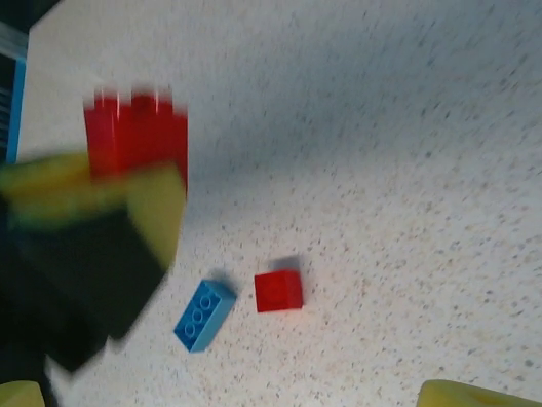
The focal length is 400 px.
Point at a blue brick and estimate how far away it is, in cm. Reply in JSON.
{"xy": [211, 303], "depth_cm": 36.5}
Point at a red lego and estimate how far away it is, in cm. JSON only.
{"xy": [279, 287], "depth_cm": 31.8}
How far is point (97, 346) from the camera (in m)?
0.16
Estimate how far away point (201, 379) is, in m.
0.39
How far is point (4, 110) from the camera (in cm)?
82.0
